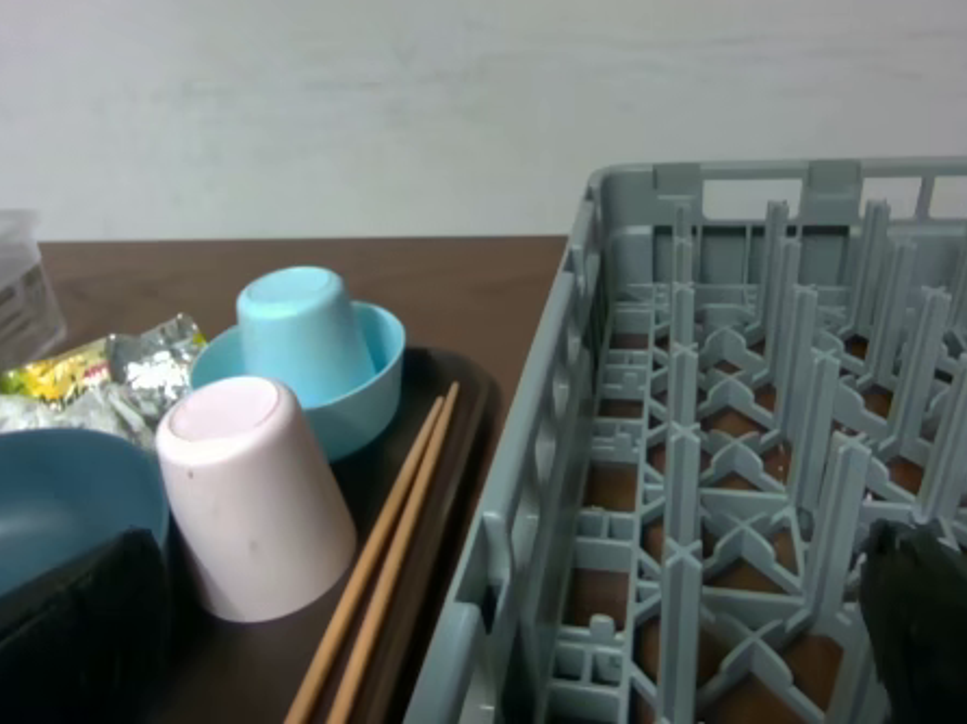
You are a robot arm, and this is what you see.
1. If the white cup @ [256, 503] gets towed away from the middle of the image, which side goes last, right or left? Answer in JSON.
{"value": "right"}
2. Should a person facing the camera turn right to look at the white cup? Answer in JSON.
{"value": "yes"}
